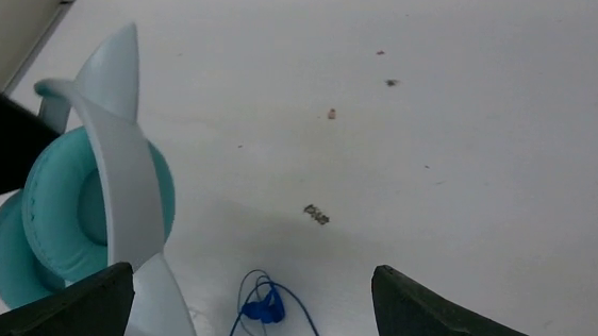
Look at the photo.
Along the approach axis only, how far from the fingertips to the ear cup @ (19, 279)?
Roughly 4.6 centimetres.
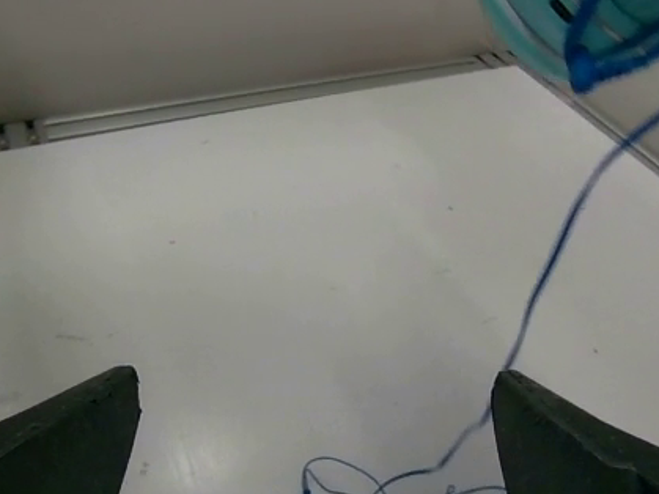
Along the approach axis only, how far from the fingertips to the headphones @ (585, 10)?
Roughly 10.5 centimetres.
